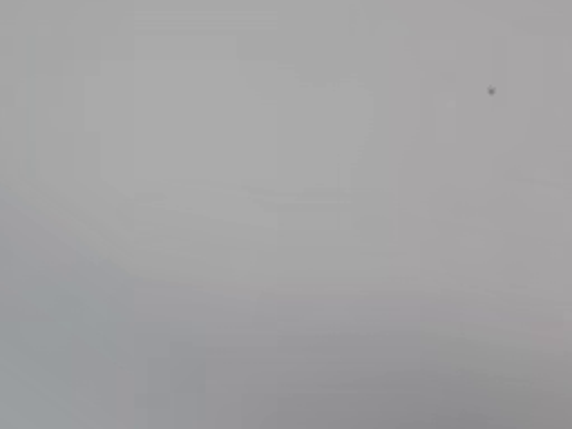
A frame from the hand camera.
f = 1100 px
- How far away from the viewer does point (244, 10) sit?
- 0.305 metres.
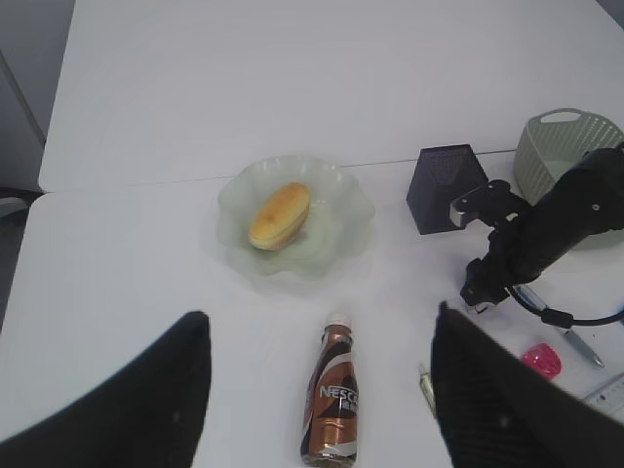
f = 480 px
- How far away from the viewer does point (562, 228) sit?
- 0.457 metres.
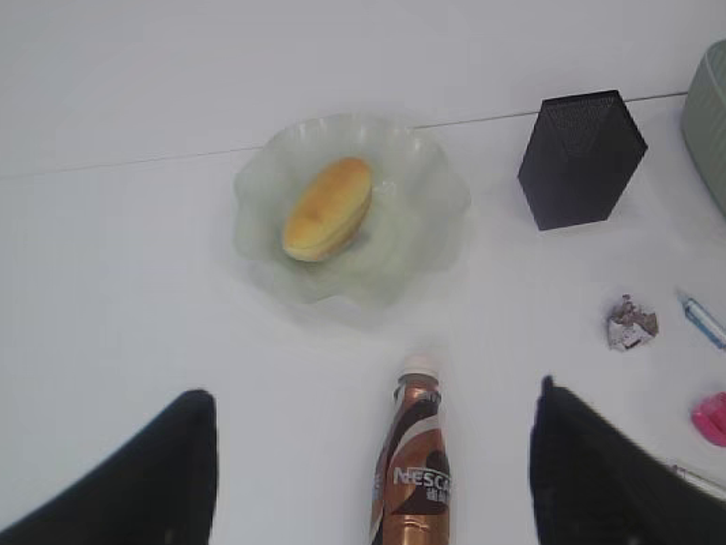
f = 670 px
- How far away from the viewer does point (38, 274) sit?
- 0.627 metres.
